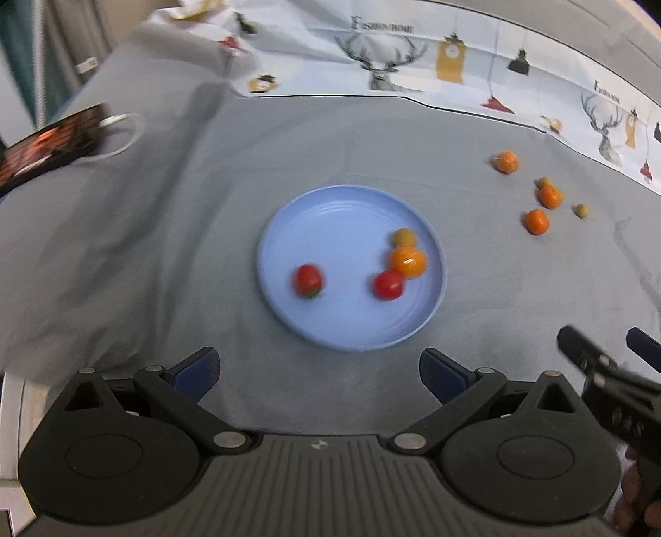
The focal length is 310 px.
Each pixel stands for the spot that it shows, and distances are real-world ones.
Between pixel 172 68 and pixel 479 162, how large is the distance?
472 millimetres

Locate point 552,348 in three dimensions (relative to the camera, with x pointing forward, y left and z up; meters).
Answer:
(0.285, -0.276, -0.086)

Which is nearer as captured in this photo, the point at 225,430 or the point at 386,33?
the point at 225,430

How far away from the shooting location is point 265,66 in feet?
1.657

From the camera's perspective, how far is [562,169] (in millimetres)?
424

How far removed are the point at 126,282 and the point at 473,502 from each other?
0.313 metres

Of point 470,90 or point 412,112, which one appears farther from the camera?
point 470,90

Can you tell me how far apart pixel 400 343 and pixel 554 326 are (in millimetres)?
210

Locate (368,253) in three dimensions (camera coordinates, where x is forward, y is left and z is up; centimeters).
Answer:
(33.0, -5.1, 2.5)

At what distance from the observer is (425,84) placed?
50.6 centimetres

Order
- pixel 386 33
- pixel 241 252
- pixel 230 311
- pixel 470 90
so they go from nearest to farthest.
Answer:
pixel 230 311
pixel 241 252
pixel 386 33
pixel 470 90

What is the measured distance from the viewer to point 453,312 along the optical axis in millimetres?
307

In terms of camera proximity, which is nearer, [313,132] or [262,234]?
[262,234]

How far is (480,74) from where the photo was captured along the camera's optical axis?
0.489 metres

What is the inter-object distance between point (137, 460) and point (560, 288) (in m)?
0.451

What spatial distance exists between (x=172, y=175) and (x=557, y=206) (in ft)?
1.883

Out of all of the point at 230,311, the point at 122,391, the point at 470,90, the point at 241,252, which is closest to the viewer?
the point at 122,391

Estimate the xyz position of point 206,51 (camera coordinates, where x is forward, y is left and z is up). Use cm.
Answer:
(32.9, 16.4, 32.0)

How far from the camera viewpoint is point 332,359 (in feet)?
0.930

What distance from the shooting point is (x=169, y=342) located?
0.910 feet

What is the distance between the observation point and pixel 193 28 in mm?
346

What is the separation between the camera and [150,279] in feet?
0.971

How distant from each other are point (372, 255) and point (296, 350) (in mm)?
129
